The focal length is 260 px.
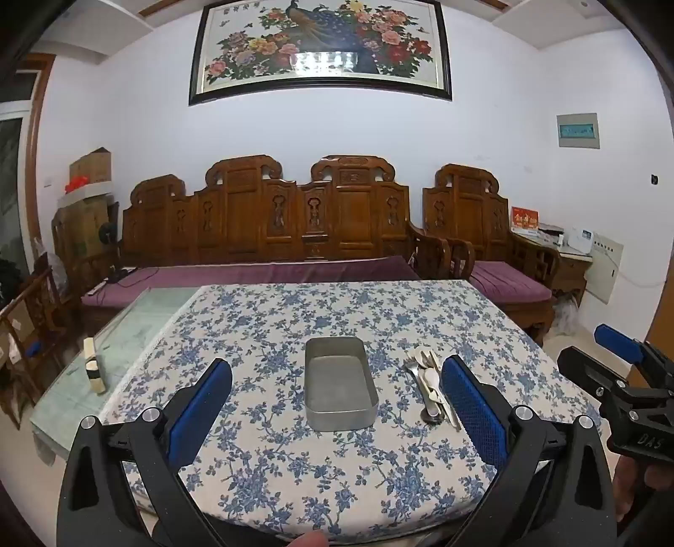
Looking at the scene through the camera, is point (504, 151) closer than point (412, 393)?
No

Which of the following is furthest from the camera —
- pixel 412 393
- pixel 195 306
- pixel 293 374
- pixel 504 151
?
pixel 504 151

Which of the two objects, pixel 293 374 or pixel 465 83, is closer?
pixel 293 374

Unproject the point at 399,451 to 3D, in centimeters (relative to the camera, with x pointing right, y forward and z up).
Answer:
(10.1, 34.4, -26.3)

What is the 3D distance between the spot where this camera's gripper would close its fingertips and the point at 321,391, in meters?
0.385

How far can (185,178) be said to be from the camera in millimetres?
1463

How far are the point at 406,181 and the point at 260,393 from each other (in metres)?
1.525

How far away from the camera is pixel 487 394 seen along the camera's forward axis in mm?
79

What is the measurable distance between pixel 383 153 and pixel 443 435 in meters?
1.570

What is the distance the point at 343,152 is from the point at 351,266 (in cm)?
72.7

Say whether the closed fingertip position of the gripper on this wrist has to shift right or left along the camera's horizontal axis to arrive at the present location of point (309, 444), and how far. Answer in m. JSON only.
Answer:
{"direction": "left", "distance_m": 0.044}

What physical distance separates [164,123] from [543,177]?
2.956m

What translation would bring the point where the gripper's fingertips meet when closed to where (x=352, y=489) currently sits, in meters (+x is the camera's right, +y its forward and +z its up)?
(0.022, 0.155, -0.255)

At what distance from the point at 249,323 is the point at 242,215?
104.7 centimetres

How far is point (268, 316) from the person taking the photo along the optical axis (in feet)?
2.432

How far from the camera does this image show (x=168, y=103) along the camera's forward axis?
4.020ft

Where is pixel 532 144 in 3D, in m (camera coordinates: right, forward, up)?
(1.566, 1.389, 1.136)

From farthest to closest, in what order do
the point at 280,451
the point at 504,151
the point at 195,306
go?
1. the point at 504,151
2. the point at 195,306
3. the point at 280,451

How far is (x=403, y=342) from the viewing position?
62.0 centimetres

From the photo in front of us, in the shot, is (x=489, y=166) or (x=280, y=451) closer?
(x=280, y=451)

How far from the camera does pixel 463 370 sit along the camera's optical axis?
0.097m

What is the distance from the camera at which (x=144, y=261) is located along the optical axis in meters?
1.515

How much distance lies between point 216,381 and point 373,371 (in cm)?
47.3

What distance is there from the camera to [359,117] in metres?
1.385

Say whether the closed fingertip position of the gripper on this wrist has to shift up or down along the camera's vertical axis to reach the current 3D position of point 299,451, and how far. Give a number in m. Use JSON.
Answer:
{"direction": "down", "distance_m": 0.227}

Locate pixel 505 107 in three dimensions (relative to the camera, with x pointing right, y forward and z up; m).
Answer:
(1.287, 1.305, 1.365)

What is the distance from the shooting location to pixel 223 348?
0.589 m
